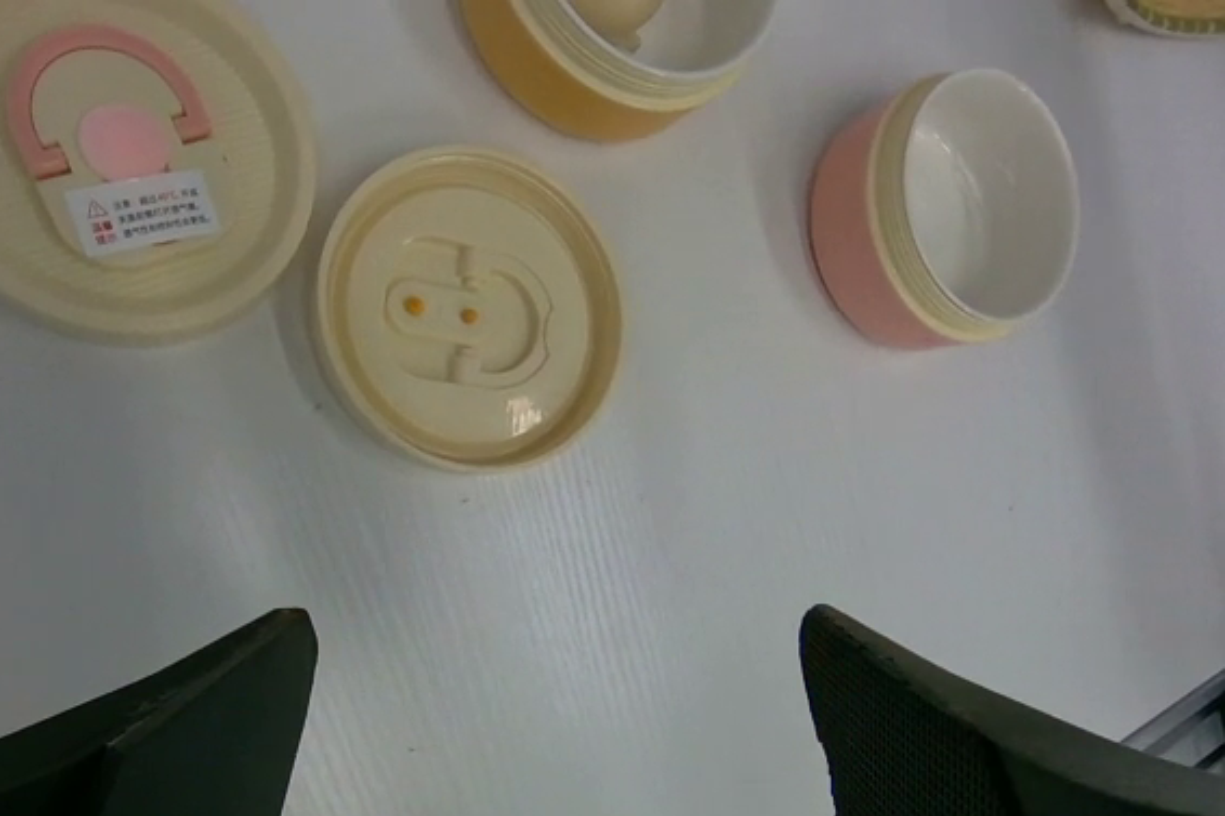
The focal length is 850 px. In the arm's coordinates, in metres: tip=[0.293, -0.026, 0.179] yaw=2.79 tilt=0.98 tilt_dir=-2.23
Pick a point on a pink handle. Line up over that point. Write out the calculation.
Pink handle: pixel (161, 53)
Spot straight below the gripper: (366, 594)
Gap right in the picture: about -0.069 m
Gap up in the picture: about 0.168 m
Picture right, in the arm's axes = (cos(yaw), sin(yaw)) = (cos(2.79), sin(2.79)) = (-0.939, 0.344)
Picture up, in the arm's axes = (-sin(yaw), cos(yaw)) = (-0.344, -0.939)
Move = gap right * picture right + gap up * picture up = -0.069 * (-0.939, 0.344) + 0.168 * (-0.344, -0.939) = (0.007, -0.181) m
Target = tip + move = (0.293, -0.026) + (0.007, -0.181) = (0.300, -0.207) m
Length of the move = sqrt(0.007^2 + (-0.181)^2) = 0.181 m
Already lined up (within 0.02 m)? 0.181 >= 0.02, so no
